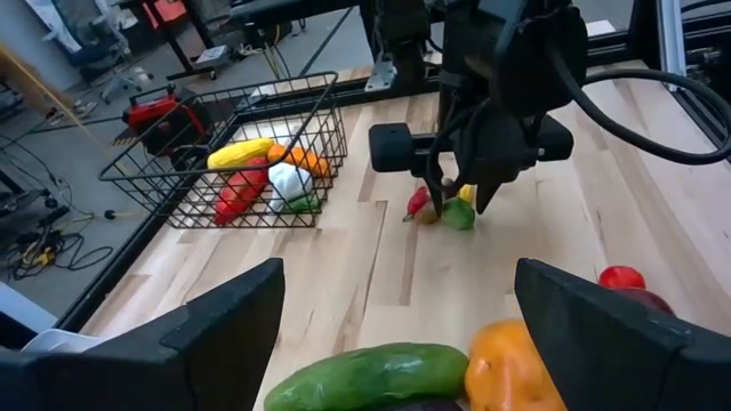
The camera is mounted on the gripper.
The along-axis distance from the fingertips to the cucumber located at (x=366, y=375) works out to 12 cm.
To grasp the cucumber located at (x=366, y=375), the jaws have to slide left.
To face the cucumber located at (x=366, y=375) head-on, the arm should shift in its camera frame down.
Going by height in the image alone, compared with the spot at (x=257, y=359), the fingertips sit higher.
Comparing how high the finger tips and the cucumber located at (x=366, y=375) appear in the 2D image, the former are higher.
